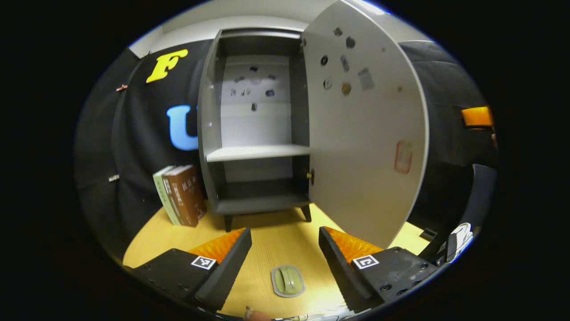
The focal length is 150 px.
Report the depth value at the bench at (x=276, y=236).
0.440 m
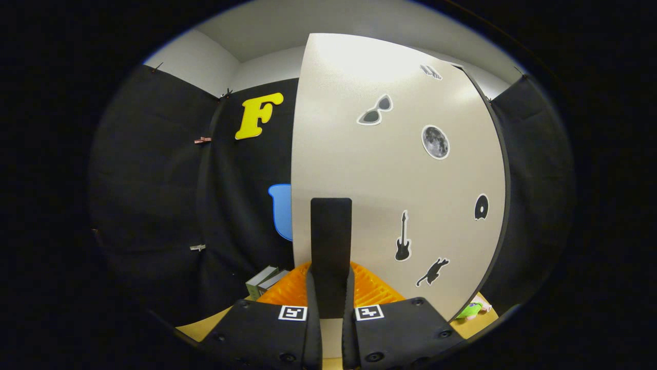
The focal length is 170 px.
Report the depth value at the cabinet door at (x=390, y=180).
0.152 m
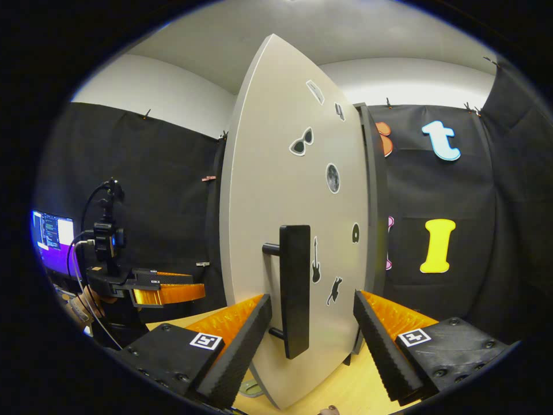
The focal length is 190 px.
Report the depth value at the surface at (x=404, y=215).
0.728 m
